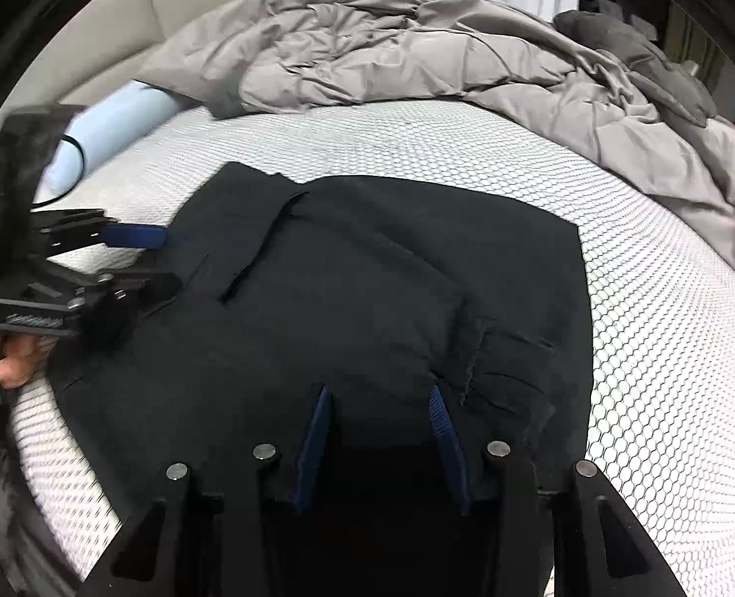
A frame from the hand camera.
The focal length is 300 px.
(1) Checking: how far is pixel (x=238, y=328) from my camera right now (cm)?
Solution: 14.8 cm
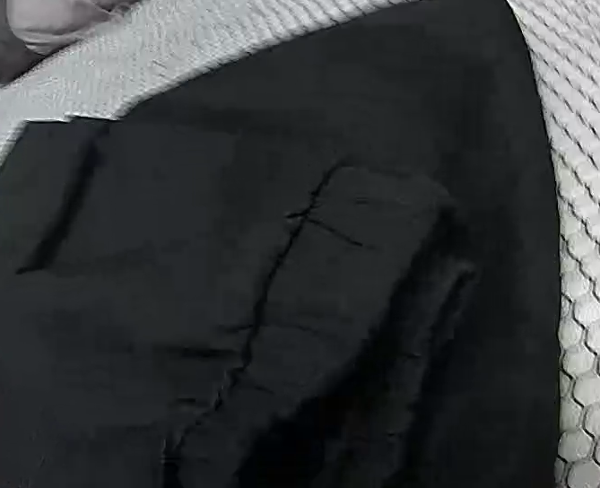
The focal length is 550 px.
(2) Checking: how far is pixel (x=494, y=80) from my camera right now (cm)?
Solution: 20.4 cm
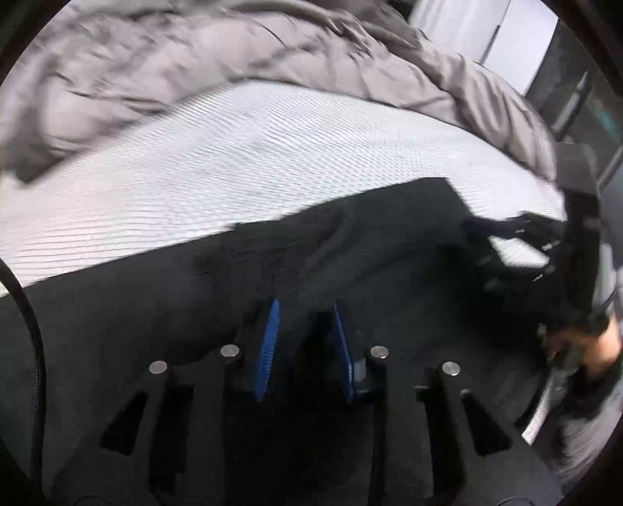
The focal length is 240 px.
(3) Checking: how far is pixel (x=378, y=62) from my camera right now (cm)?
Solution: 43.5 cm
